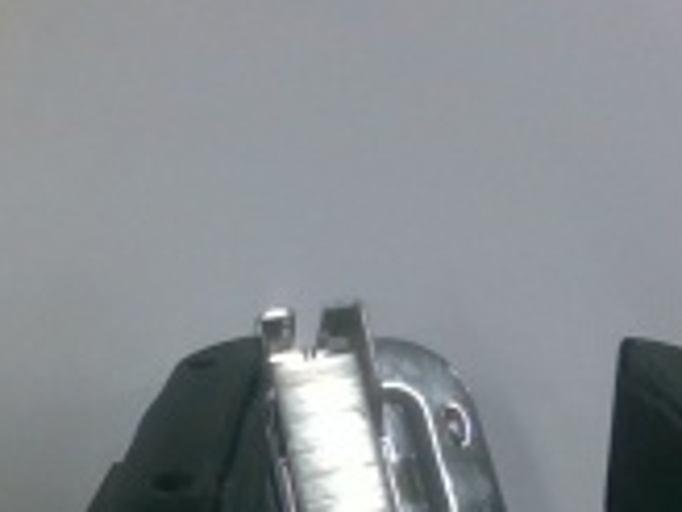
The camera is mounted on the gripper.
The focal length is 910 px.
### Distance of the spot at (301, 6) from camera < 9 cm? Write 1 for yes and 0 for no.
0

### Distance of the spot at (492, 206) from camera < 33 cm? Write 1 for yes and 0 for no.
1

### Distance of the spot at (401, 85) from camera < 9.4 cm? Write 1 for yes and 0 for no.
0

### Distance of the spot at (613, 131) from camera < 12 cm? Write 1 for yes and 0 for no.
0

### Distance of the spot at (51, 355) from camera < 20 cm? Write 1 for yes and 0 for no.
1

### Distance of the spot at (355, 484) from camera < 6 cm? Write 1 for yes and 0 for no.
0

